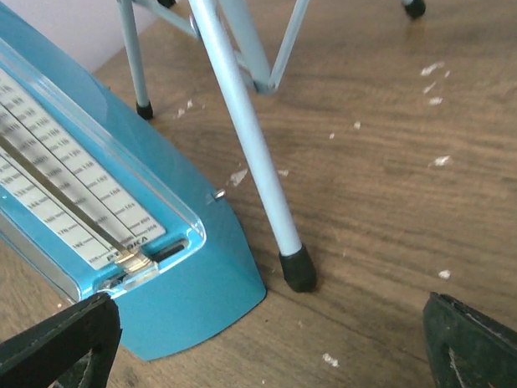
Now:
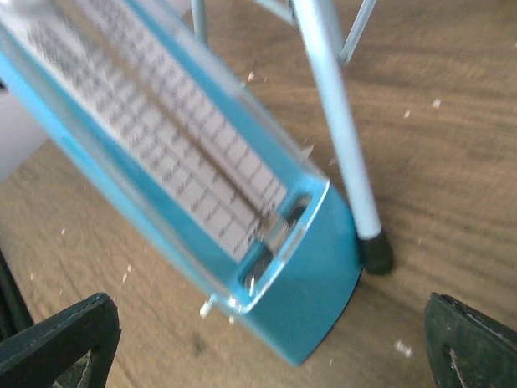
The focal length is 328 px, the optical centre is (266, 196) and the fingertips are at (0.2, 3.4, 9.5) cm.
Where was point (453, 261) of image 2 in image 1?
[374, 270]
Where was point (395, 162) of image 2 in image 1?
[322, 181]
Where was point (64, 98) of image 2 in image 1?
out of view
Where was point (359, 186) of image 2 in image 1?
[276, 205]
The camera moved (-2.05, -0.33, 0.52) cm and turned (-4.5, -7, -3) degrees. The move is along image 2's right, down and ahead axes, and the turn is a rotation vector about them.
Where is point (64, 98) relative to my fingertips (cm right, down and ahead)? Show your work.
Match in image 1: out of view, so can't triangulate
Estimated depth ~ 10.6 cm
Right of the camera = (x - centre x) * depth / focal length = (64 - 266) * 10.6 / 328 = -6.5 cm
Down from the camera = (y - centre y) * depth / focal length = (98 - 196) * 10.6 / 328 = -3.2 cm
Offset = (right, down, depth) - fingertips = (-6.5, -3.2, 10.6) - (0.2, 3.4, 9.5) = (-6.7, -6.6, 1.1) cm
If I closed now, would that point be between the fingertips? no
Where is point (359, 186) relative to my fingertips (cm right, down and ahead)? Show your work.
Match in image 1: (276, 205)
Lens distortion: small
With the camera's turn undone = (276, 205) rotated by (4.5, 7, 3) degrees = (317, 181)
Shift in x = 317 - 359 = -42 px
Pixels from centre = 317 - 266 = 51 px
Depth = (focal length * move right - pixels from centre * move ahead) / shift = (328 * (-2.05) - 51 * 0.52) / (-42) = (-672.4 - 26.52) / (-42) = -698.92 / (-42) = 16.6 cm
Right of the camera = (x - centre x) * depth / focal length = (359 - 266) * 16.6 / 328 = 4.7 cm
Down from the camera = (y - centre y) * depth / focal length = (186 - 196) * 16.6 / 328 = -0.5 cm
Offset = (right, down, depth) - fingertips = (4.7, -0.5, 16.6) - (0.2, 3.4, 9.5) = (4.5, -3.9, 7.1) cm
If I closed now, would that point be between the fingertips? no
